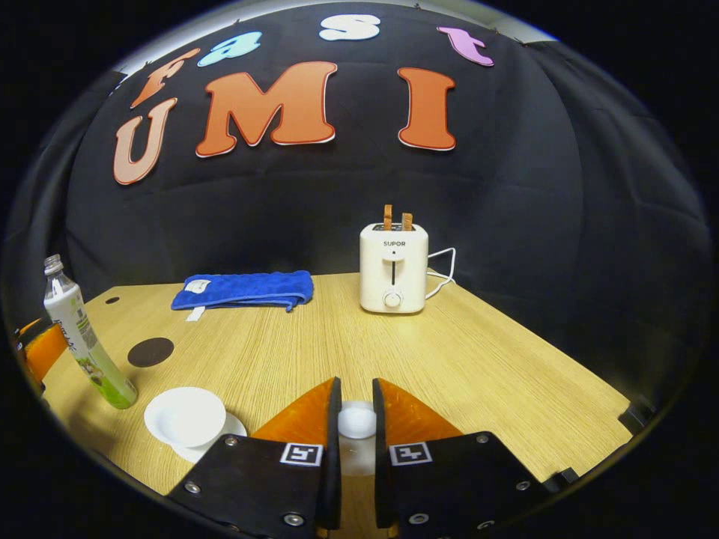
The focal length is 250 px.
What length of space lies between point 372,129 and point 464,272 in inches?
21.81

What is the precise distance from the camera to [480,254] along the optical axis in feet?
2.208

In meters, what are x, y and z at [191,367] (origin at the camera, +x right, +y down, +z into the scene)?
(-0.246, 0.163, 0.262)

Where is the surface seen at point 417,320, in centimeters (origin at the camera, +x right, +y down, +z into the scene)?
(10.7, 10.4, 42.2)

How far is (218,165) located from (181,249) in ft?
1.019

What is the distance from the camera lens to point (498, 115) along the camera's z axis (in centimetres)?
49.4

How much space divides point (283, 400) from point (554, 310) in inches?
28.38

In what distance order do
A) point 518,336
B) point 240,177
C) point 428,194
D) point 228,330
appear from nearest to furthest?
point 518,336 < point 228,330 < point 240,177 < point 428,194

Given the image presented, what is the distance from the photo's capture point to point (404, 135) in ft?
1.787

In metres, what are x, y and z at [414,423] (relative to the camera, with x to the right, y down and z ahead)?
(0.026, 0.078, 0.086)

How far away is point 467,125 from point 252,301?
2.566ft

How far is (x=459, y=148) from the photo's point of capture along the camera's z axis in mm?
562

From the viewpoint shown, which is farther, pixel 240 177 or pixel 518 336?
pixel 240 177

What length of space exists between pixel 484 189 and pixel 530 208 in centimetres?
15.5

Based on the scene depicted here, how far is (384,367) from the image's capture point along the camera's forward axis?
29.3 cm

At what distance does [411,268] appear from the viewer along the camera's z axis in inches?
16.41

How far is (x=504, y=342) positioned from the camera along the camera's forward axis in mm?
313

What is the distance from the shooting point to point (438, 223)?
2.185ft

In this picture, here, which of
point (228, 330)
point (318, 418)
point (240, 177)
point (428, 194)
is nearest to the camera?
point (318, 418)

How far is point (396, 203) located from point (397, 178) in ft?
0.264

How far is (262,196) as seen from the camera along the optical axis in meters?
0.582

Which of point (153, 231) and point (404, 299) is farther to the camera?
point (153, 231)
